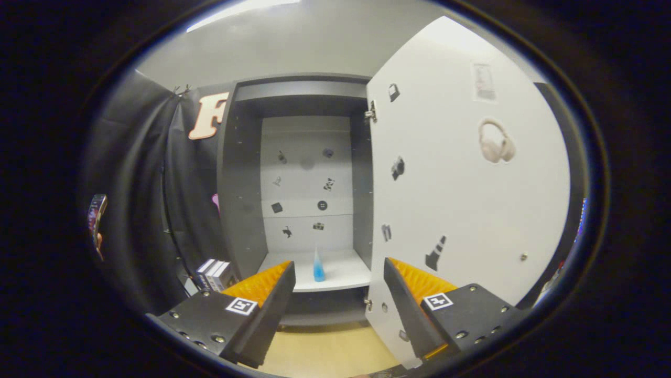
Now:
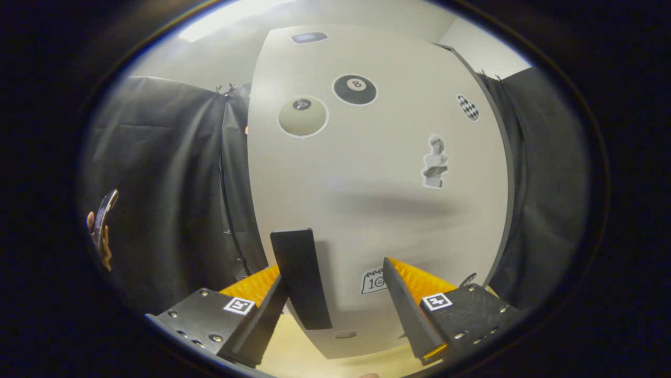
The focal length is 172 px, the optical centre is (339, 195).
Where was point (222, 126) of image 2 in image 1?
[169, 127]
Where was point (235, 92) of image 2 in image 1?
[189, 94]
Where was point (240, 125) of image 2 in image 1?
[185, 128]
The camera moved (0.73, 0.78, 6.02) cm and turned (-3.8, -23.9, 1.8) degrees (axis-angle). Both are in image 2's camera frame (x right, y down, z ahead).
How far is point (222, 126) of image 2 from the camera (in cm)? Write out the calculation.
Same point in image 1: (169, 127)
Lens distortion: too large to triangulate
Depth ≈ 68.5 cm
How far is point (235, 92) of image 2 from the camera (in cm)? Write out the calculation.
Same point in image 1: (189, 94)
Lens distortion: too large to triangulate
Depth ≈ 68.9 cm
